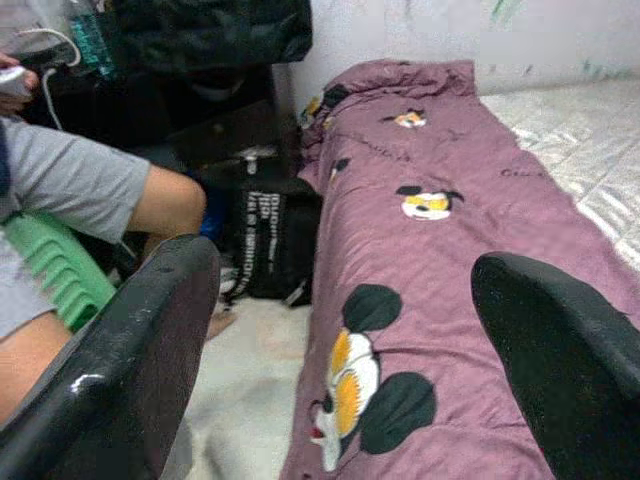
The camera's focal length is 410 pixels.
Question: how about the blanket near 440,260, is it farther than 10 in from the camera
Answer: yep

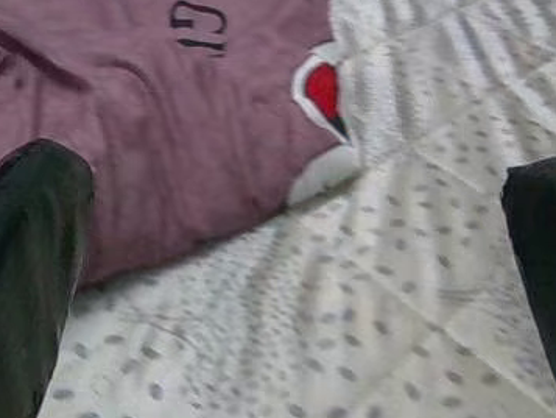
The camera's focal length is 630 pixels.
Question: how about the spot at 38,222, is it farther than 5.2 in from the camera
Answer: nope

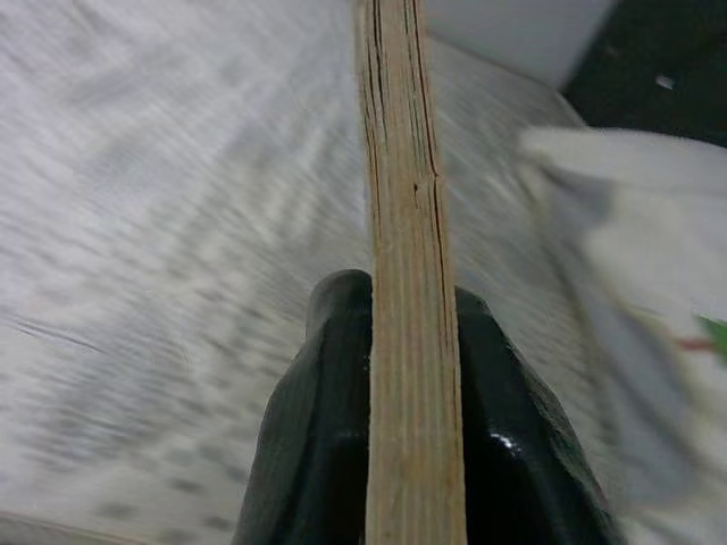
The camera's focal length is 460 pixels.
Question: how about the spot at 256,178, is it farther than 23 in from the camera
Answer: nope

